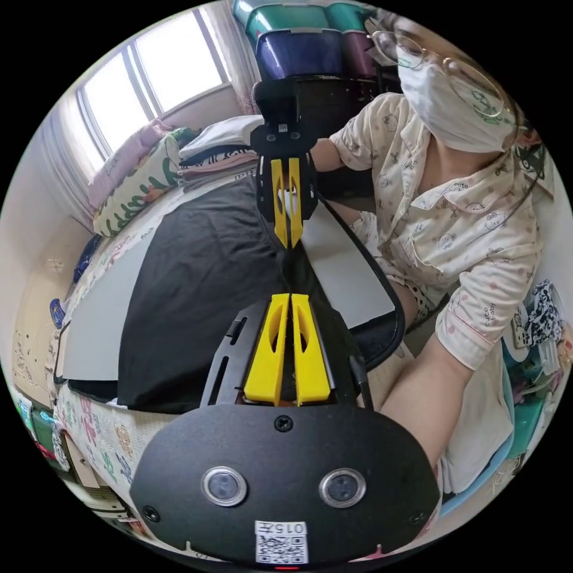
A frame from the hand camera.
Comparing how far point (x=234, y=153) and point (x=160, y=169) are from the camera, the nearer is point (x=234, y=153).
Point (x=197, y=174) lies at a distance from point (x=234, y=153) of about 34.2 centimeters.
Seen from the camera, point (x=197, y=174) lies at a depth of 95.1 centimeters.
